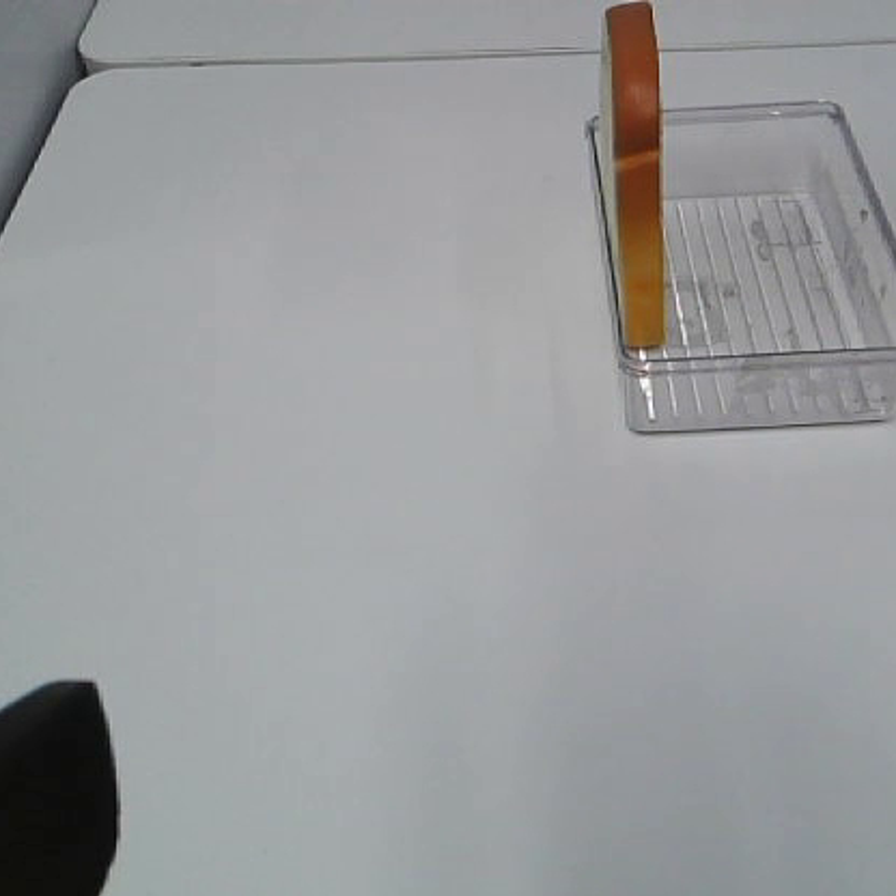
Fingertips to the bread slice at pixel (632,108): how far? 364 mm
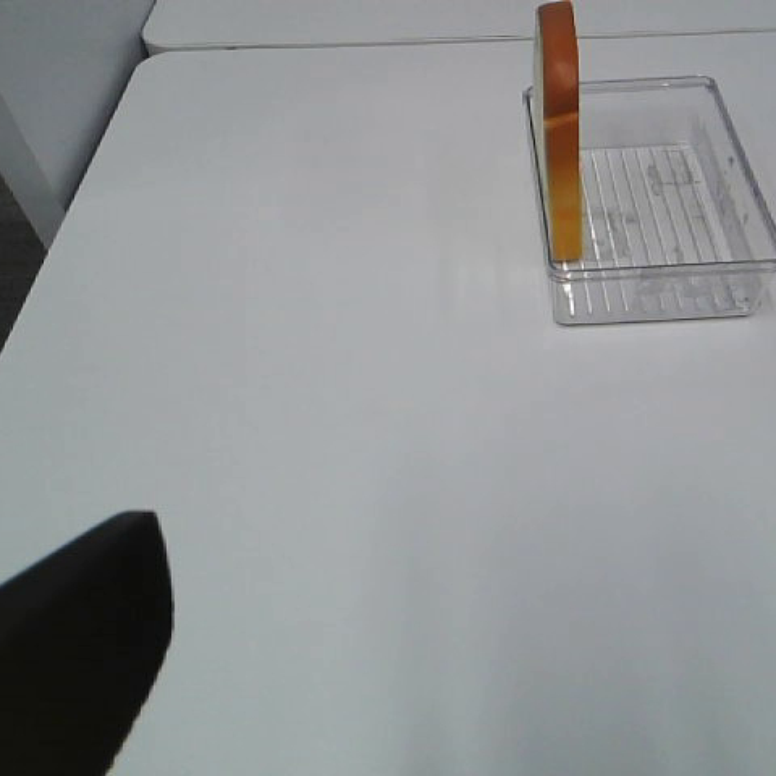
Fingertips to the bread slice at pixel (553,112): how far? 360 mm
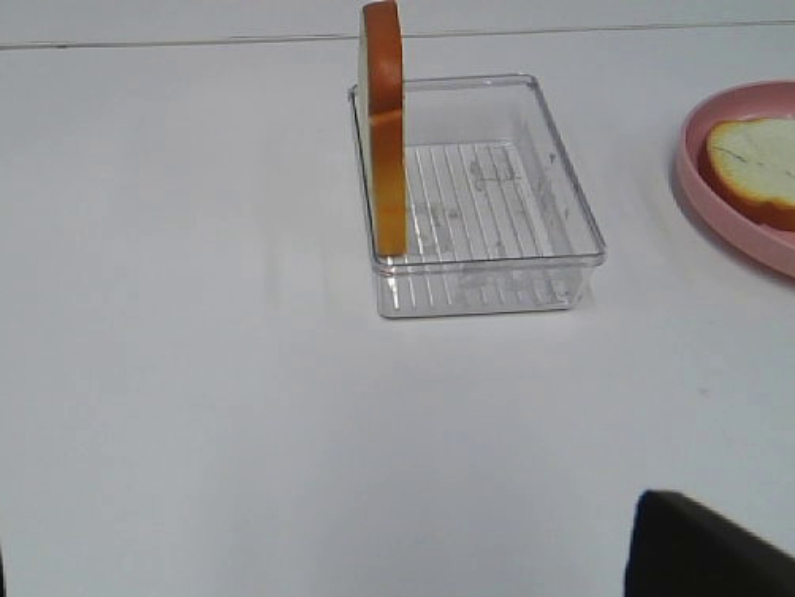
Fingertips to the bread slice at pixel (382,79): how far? 363 mm
